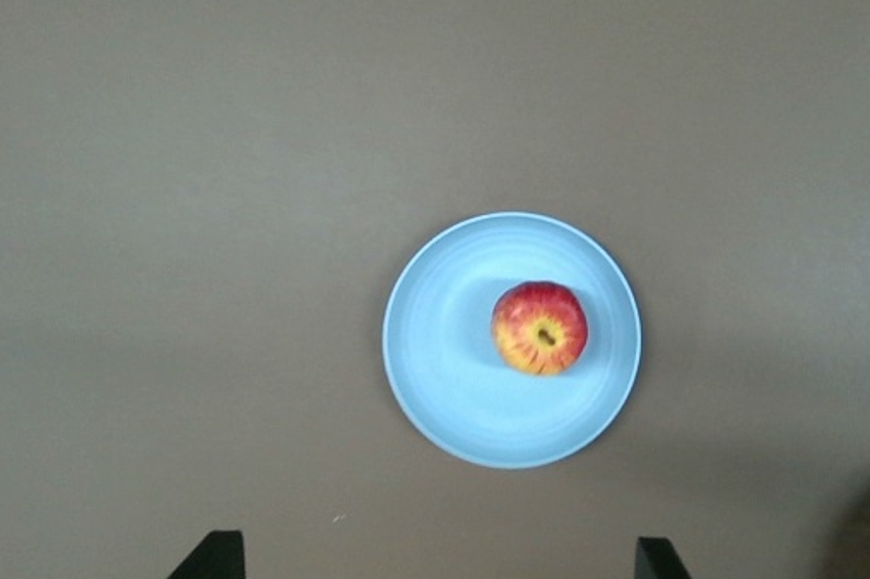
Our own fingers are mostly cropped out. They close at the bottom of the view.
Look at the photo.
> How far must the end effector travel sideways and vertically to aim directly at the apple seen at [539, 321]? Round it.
Right 5 cm, up 4 cm
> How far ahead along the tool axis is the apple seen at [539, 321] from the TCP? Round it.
Approximately 31 cm
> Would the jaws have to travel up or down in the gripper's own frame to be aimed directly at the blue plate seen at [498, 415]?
Down
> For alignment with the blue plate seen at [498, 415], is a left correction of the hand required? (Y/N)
N
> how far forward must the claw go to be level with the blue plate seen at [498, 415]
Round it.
Approximately 37 cm
